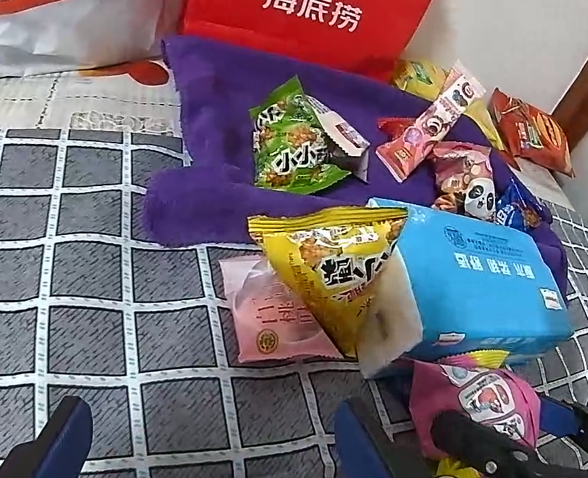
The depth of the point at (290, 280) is twenty centimetres.
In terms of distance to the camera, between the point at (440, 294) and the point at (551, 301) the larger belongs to the point at (551, 301).
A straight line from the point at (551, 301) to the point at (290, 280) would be eighteen centimetres long.
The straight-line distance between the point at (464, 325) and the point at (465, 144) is twenty centimetres.
